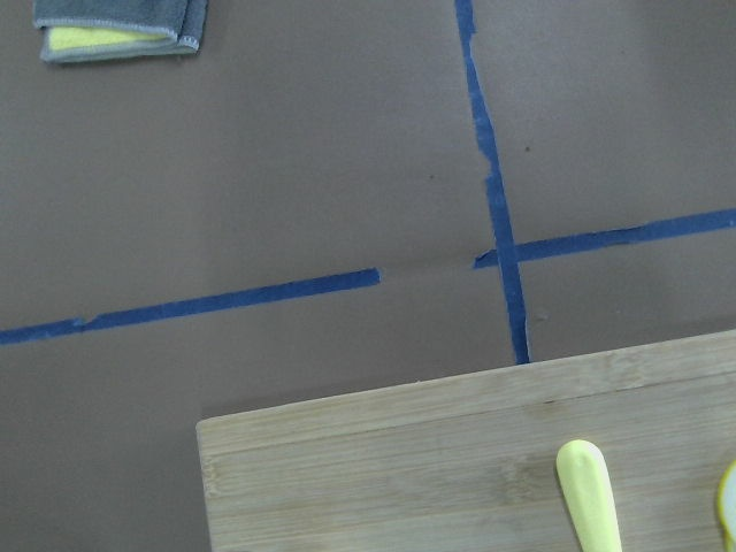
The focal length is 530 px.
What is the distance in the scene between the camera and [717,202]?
27.7 cm

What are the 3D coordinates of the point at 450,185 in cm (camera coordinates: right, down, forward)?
(4.6, -5.1, 30.6)

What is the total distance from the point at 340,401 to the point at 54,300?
0.21 meters

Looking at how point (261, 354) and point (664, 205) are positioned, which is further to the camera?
point (261, 354)

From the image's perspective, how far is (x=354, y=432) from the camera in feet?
0.93

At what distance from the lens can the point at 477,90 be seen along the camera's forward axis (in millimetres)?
308

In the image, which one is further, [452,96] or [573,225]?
[452,96]

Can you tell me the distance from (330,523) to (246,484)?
0.05 metres

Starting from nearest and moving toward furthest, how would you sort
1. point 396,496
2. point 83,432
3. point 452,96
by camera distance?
point 396,496, point 452,96, point 83,432

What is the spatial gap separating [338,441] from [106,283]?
7.25 inches

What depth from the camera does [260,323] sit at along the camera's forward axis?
32.0 centimetres

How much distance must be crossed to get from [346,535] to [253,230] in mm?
181

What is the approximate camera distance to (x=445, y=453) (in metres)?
0.27

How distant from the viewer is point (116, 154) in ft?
1.15

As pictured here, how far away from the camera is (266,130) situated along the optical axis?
332 mm

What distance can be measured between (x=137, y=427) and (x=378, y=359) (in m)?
0.16

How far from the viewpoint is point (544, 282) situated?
29.0cm

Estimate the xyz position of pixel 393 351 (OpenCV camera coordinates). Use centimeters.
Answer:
(1.4, 4.4, 30.2)

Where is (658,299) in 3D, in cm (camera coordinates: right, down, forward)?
(15.1, 1.3, 27.8)

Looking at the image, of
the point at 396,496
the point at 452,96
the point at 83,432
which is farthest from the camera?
the point at 83,432

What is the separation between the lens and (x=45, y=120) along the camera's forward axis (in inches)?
14.38

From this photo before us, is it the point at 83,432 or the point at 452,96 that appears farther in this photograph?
the point at 83,432

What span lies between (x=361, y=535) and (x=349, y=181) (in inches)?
7.74
